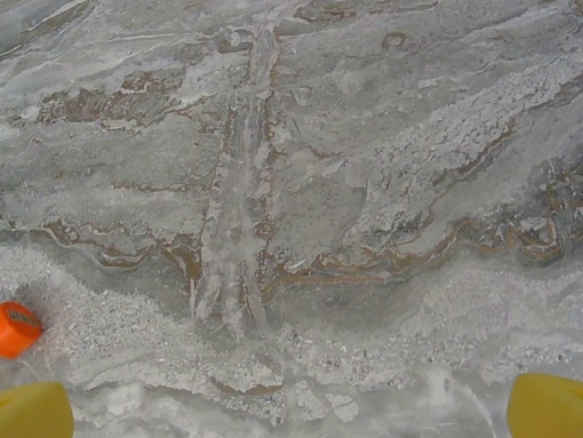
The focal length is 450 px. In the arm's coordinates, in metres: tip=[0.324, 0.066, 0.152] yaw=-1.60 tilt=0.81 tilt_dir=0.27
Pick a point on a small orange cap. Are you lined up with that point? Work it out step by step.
Small orange cap: pixel (8, 331)
Spot straight below the gripper: (372, 386)
Error right in the picture ~ -0.196 m
Error up in the picture ~ 0.031 m
Picture right, in the arm's axes = (cos(yaw), sin(yaw)) = (cos(-1.60), sin(-1.60)) = (-0.029, -1.000)
Picture up, in the arm's axes = (-sin(yaw), cos(yaw)) = (1.000, -0.029)
Move = error right * picture right + error up * picture up = -0.196 * (-0.029, -1.000) + 0.031 * (1.000, -0.029) = (0.037, 0.195) m
Goal = tip + move = (0.324, 0.066) + (0.037, 0.195) = (0.361, 0.261) m
Length of the move = sqrt(0.037**2 + 0.195**2) = 0.198 m
Lined up (within 0.02 m)? 0.198 >= 0.02, so no
